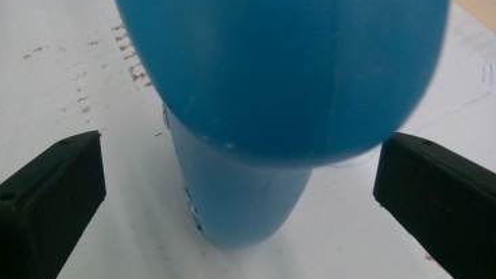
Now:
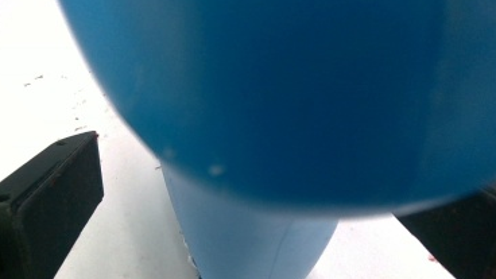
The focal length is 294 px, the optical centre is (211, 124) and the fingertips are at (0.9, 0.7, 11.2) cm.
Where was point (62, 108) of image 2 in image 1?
[63, 80]
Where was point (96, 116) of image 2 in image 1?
[97, 88]
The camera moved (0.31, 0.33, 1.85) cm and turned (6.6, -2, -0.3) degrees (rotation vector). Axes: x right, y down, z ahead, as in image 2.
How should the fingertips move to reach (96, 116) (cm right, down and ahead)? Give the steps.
Match in image 1: (97, 88)
Lens distortion: small
Corrected for the turn = (97, 88) rotated by (-6.6, 2, 0.3) degrees = (110, 122)
Disparity in x = 110 − 96 = 14 px
Pixels from centre = 110 − 211 = -101 px
Depth = (focal length × move right − pixels from centre × move ahead) / disparity = (294 × 0.31 − (-101) × 1.85) / 14 = (91.14 − (-186.85)) / 14 = 277.99 / 14 = 19.9 cm
Right of the camera = (x − centre x) × depth / focal length = (96 − 211) × 19.9 / 294 = -7.8 cm
Down from the camera = (y − centre y) × depth / focal length = (116 − 124) × 19.9 / 294 = -0.5 cm
From the fingertips = (right, down, depth) − fingertips = (-7.8, -0.5, 19.9) − (0.9, 0.7, 11.2) = (-8.7, -1.2, 8.7) cm
Between the fingers? no
